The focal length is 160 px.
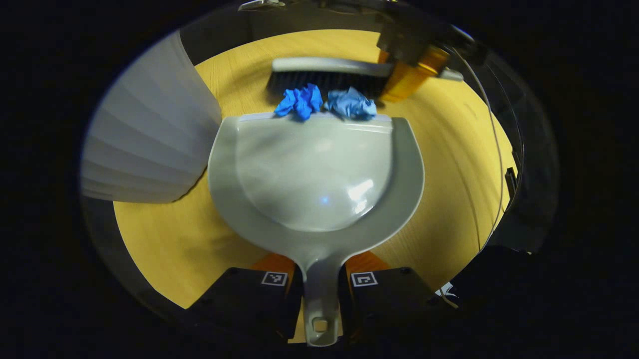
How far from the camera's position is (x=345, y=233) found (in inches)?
5.33

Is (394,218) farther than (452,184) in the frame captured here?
No

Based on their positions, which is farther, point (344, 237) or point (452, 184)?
point (452, 184)

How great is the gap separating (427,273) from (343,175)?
0.222 m

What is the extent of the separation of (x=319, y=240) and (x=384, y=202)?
2.94 inches

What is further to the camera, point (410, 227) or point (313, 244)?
point (410, 227)

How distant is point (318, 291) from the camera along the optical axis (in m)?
0.087

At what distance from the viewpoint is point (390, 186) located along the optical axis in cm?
15.2

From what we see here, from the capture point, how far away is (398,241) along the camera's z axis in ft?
0.555

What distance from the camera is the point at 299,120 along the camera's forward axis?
157 millimetres

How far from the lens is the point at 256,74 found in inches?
7.36

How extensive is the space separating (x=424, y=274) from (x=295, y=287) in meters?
0.217

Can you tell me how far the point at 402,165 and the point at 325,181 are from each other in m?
0.082

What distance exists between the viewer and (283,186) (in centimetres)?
15.5

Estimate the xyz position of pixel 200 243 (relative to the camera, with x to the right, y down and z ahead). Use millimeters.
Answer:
(-157, 91, 153)

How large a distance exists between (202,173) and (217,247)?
10.8 cm

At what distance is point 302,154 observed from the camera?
159 mm

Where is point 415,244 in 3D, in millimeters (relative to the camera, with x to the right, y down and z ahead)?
(127, 93, 169)

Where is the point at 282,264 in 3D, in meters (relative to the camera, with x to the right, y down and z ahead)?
(-0.025, 0.064, 0.095)

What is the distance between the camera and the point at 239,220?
0.397ft

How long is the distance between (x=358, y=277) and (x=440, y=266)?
0.728ft
